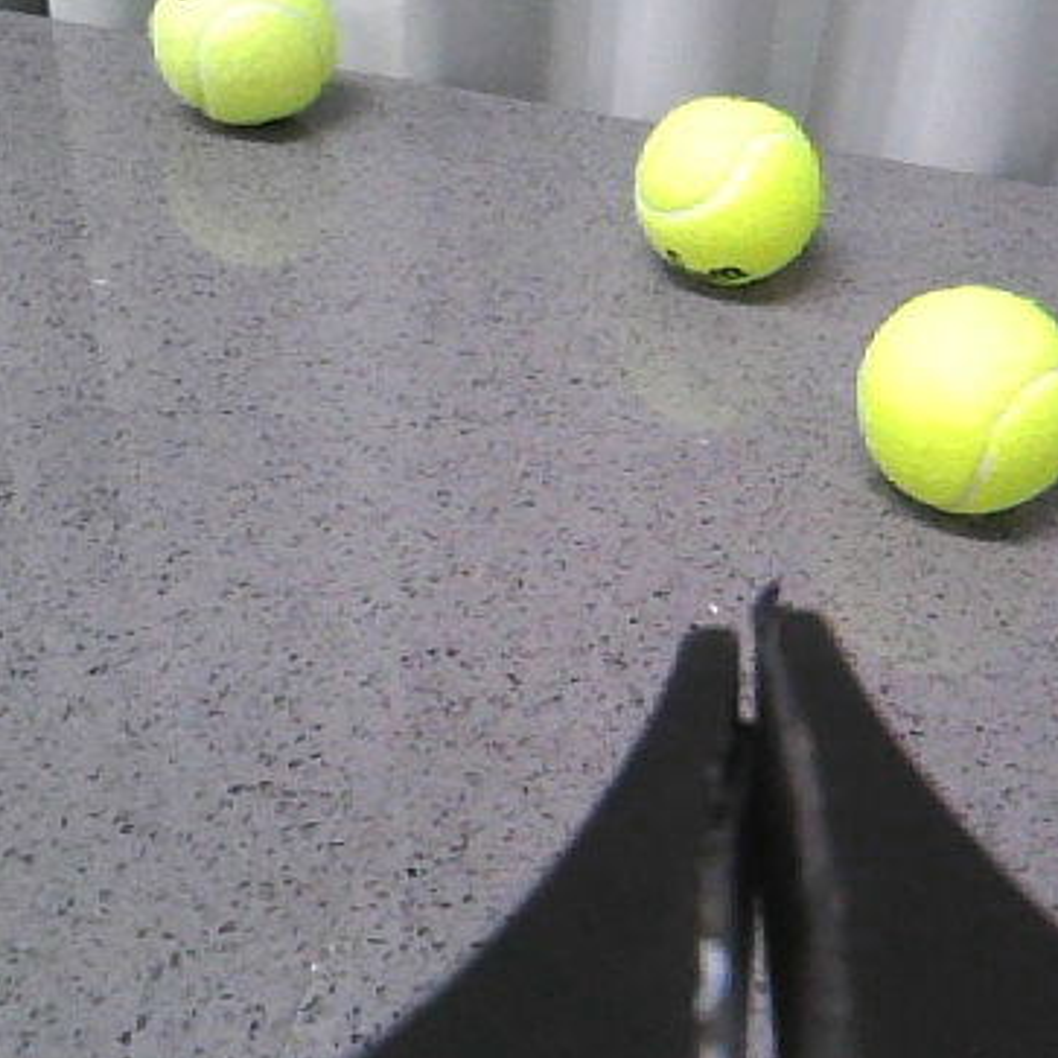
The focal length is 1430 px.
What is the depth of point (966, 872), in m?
0.077
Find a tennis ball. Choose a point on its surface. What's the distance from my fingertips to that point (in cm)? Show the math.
Where the fingertips would meet: pixel (767, 727), depth ≈ 11.7 cm
Tennis ball: pixel (969, 380), depth ≈ 39.7 cm
Forward = object depth − fingertip depth = 39.7 − 11.7 = 28.0 cm
Right of the fingertips ≈ 6.3 cm
Down from the fingertips ≈ -1.9 cm
Distance = √(forward² + right² + down²) = √(28.0² + 6.3² + (-1.9)²) = 28.8 cm
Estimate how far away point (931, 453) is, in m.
0.401
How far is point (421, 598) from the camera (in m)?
0.369
